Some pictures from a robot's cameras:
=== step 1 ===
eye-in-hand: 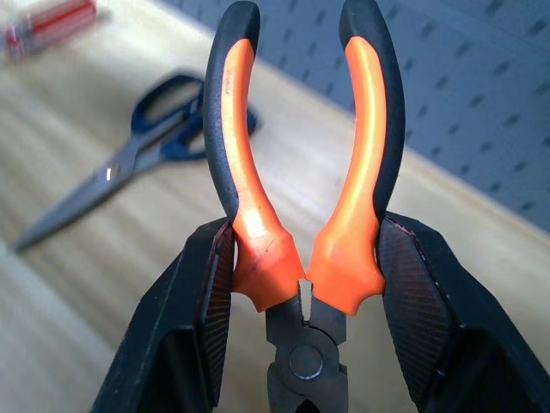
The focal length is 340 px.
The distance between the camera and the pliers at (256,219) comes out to 8.8 cm.
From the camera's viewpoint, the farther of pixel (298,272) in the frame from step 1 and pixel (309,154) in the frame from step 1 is pixel (309,154) in the frame from step 1.
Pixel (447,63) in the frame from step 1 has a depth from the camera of 21.6 cm.
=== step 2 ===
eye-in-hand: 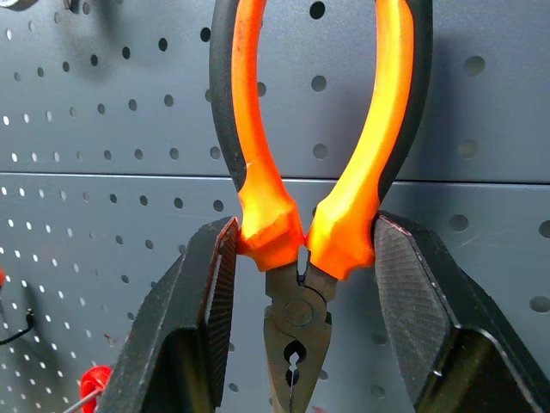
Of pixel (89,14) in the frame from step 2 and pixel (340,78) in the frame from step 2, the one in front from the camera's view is pixel (340,78) in the frame from step 2.
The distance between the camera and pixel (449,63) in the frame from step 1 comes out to 21.5 cm.
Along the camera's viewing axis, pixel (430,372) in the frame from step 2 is 6.4 cm out.
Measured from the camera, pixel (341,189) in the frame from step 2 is 8.8 cm away.
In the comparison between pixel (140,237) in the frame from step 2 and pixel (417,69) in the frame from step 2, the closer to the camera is pixel (417,69) in the frame from step 2.
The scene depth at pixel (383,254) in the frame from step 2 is 8.9 cm.
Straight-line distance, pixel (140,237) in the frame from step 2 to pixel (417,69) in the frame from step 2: 16.3 cm.
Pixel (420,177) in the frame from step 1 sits 25.7 cm from the camera.
